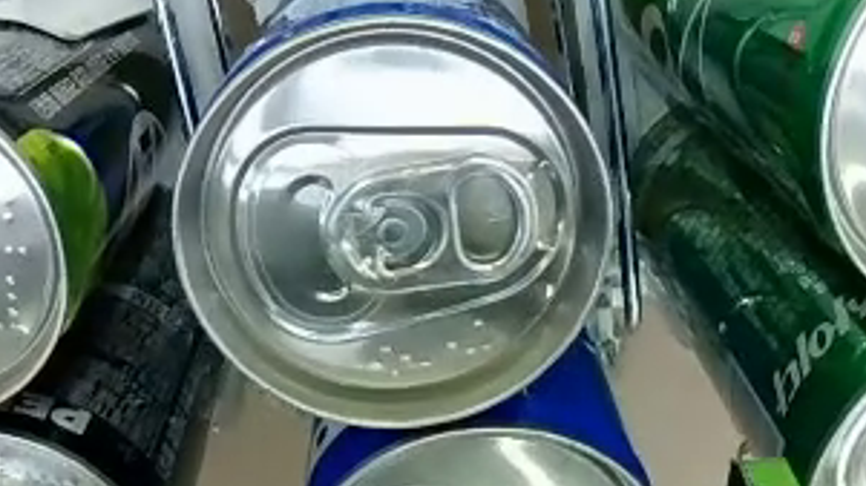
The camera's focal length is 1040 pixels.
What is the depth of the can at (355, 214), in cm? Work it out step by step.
Real size ≈ 4.9 cm
Edges: (205, 321), (551, 77)
Size in the image = √((551 − 205)² + (321 − 77)²) = 423 px
Distance from the camera = focal length × real size / size in the image = 1040 × 4.9 / 423 = 12.0 cm
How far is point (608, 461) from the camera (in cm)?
13.0
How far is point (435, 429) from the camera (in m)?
0.128
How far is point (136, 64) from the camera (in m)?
0.228
